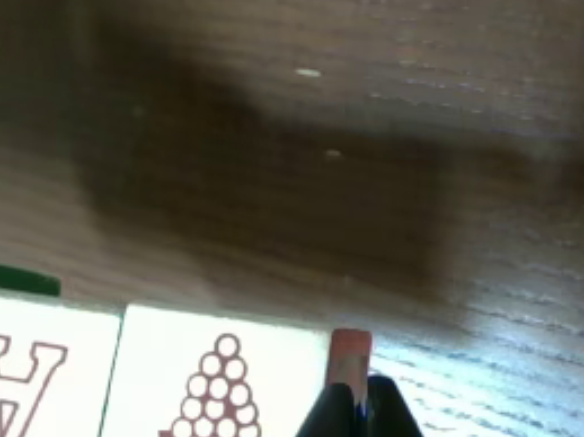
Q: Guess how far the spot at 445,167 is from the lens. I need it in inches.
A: It's 5.6 inches away.
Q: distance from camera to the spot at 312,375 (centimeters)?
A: That's 9.4 centimeters.
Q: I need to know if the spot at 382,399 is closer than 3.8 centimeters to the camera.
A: no
